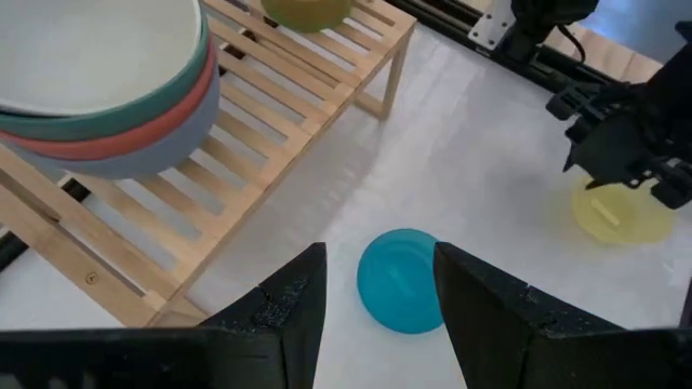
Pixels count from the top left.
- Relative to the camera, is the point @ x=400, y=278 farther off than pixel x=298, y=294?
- yes
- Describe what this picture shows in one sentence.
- A robot gripper hangs over a white surface with a blue round dish on it, beside a slatted wooden rack holding stacked bowls, while another black robotic arm reaches toward a yellow dish.
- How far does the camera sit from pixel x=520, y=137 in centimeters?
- approximately 56 cm
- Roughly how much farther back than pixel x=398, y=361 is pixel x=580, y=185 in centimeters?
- approximately 11 cm
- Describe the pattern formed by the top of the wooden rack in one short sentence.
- It is made of parallel light wooden slats with gaps between them.
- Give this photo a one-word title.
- Dishes
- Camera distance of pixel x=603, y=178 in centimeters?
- approximately 40 cm
